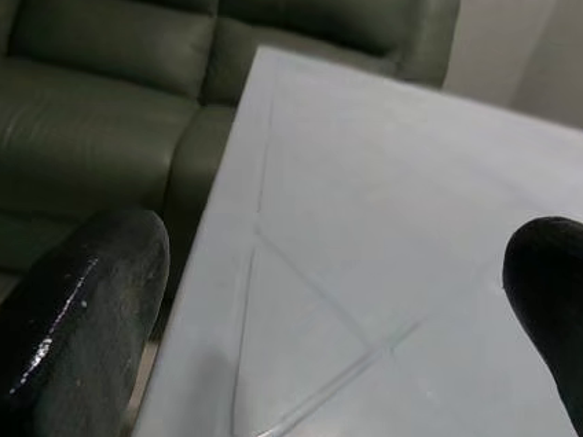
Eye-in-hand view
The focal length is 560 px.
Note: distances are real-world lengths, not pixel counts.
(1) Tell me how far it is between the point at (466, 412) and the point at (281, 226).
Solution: About 0.15 m
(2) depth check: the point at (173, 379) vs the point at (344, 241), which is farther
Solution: The point at (344, 241)
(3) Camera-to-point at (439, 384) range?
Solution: About 0.26 m
